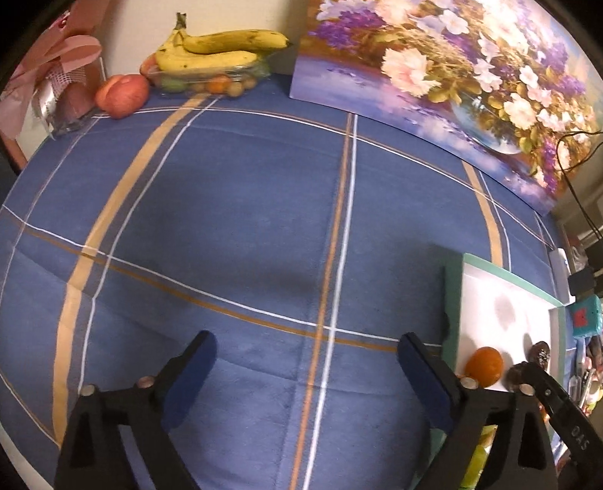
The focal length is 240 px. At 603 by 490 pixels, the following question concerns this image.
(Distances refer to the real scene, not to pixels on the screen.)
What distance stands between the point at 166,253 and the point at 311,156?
0.169 metres

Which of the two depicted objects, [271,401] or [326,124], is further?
[326,124]

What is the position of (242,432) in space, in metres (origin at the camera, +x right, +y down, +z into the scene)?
(-0.042, 0.128, 0.119)

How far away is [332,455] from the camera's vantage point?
0.386ft

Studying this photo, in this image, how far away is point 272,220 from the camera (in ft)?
0.638

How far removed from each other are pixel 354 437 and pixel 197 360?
0.442ft

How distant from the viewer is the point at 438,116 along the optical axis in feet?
0.870

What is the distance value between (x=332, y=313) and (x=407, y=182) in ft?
0.569

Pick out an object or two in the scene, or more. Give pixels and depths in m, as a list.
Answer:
- blue tablecloth (232, 211): 0.193 m

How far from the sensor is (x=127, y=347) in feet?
0.426

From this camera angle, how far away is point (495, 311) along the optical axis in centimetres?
18.8

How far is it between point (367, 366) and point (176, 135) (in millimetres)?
308

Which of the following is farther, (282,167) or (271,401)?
(282,167)

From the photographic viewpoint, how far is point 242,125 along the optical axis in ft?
0.812

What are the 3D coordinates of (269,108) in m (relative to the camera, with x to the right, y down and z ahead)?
(-0.043, -0.183, 0.271)

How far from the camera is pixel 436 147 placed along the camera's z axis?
0.302 meters

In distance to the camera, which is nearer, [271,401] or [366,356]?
[271,401]

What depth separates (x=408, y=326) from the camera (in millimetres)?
171
